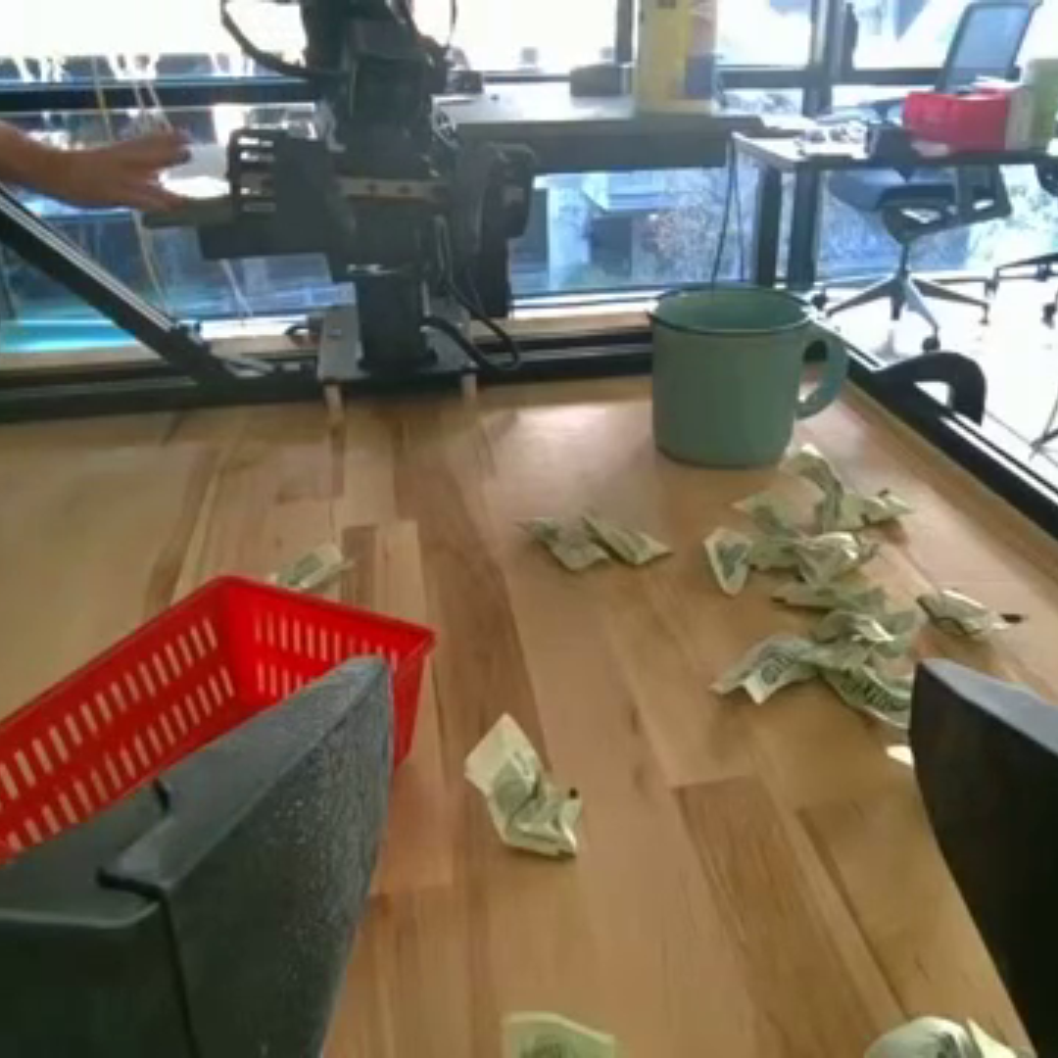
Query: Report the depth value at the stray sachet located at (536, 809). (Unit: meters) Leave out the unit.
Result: 0.376
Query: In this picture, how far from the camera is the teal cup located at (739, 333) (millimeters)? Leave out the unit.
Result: 601
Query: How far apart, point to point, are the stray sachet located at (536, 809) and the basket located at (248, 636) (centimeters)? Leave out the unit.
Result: 14.8
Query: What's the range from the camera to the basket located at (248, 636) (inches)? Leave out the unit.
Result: 16.4
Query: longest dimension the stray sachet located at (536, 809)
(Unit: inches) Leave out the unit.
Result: 2.1
